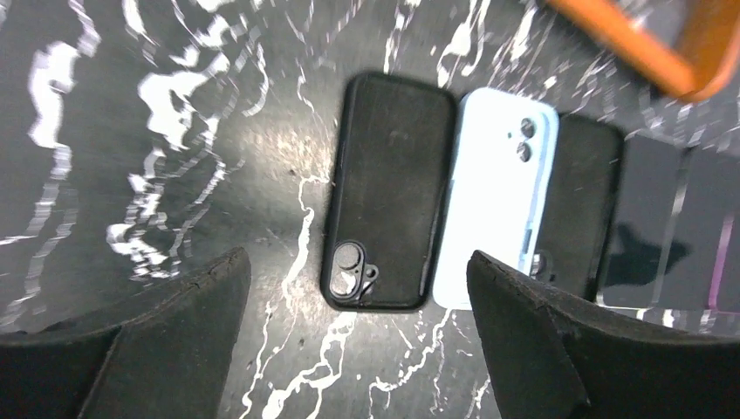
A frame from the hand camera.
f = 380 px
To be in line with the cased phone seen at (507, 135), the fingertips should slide 10.6 cm right.
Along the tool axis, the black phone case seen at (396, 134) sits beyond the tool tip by 11.4 cm.
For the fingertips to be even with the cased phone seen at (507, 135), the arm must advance 13.3 cm.
